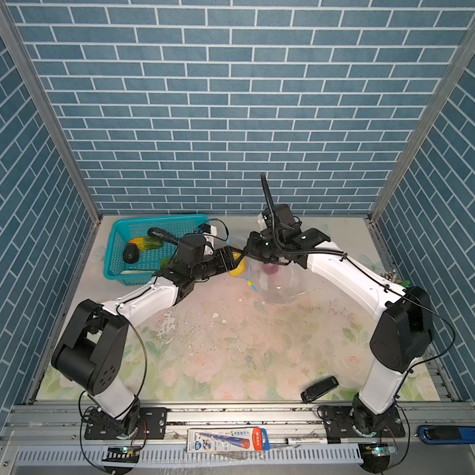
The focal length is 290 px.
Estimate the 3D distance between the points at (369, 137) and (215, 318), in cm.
80.2
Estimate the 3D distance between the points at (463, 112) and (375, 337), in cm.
73.7
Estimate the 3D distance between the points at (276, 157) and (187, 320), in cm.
64.6
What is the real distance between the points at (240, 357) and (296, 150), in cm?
71.6
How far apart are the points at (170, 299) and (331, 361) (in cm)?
53.8
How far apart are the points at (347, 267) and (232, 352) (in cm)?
47.7
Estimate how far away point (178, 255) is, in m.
0.69
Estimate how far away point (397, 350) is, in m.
0.47
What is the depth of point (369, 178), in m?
1.13
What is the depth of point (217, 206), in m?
1.23
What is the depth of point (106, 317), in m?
0.49
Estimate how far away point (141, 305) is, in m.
0.54
